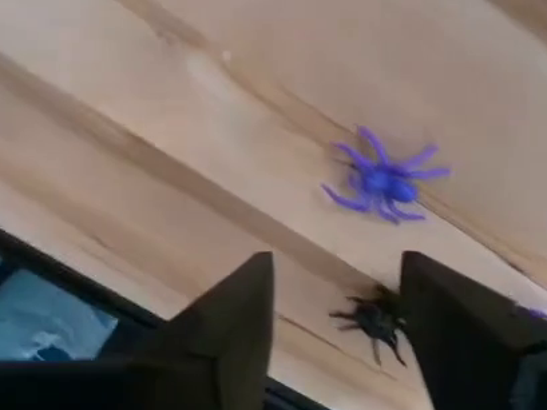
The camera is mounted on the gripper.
[request] Out of the black spider at (372, 321) and the purple spider at (385, 183), which one is the farther away? Use a full sentence.
[reply] Looking at the black spider at (372, 321) and the purple spider at (385, 183), the one further back is the black spider.
[request] Could you work out the distance between the spot at pixel (115, 172) and the purple spider at (385, 183) (cm)? Use a full sentence.
[reply] The Euclidean distance from the spot at pixel (115, 172) to the purple spider at (385, 183) measures 9.3cm.
[request] The spot at pixel (328, 390) — depth (cm)? Tell me briefly.
[reply] The spot at pixel (328, 390) sits 20.6cm from the camera.
[request] Estimate, in the real 3D scene, the distance from the black spider at (372, 321) to the spot at pixel (225, 184). In cm, please. Use a full sentence.
[reply] The estimated distance from the spot at pixel (225, 184) to the black spider at (372, 321) is 7.6cm.
[request] Is the spot at pixel (460, 190) less than 16cm out from the lens? Yes or no?
[reply] yes
